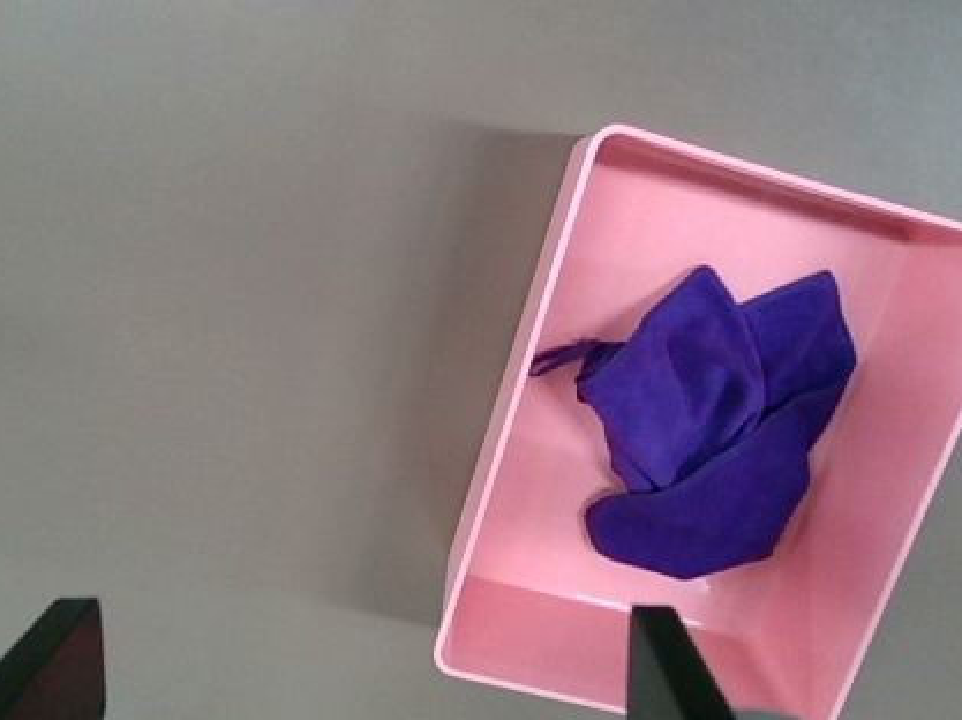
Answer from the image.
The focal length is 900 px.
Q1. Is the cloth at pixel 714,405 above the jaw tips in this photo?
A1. yep

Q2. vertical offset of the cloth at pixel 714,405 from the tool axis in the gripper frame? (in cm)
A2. 5.2 cm down

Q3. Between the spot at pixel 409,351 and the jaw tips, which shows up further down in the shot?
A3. the jaw tips

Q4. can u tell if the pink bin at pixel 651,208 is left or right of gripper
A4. right

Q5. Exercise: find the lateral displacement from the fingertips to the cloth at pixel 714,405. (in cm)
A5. 18.9 cm right

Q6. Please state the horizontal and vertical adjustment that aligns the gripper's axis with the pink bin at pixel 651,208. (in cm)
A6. 14.8 cm right / 7.0 cm up

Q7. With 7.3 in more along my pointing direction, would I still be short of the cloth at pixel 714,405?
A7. yep

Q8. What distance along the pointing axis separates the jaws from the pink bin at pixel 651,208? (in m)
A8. 0.398 m

